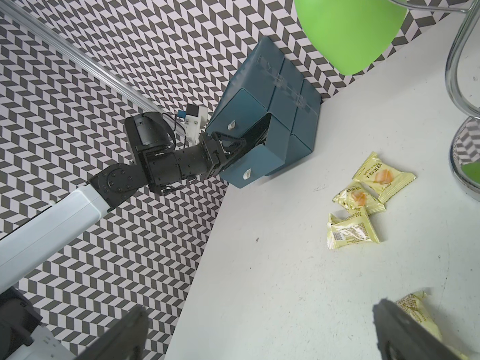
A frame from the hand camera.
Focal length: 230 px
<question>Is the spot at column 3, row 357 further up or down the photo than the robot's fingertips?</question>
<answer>down</answer>
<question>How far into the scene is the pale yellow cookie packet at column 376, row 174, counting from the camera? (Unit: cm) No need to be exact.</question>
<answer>35</answer>
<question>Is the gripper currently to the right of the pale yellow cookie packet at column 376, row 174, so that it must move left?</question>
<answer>no</answer>
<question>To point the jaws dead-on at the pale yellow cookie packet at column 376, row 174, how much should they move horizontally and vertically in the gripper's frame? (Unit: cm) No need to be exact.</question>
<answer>right by 19, down by 6</answer>
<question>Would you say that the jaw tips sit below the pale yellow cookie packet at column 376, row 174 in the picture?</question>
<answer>yes</answer>
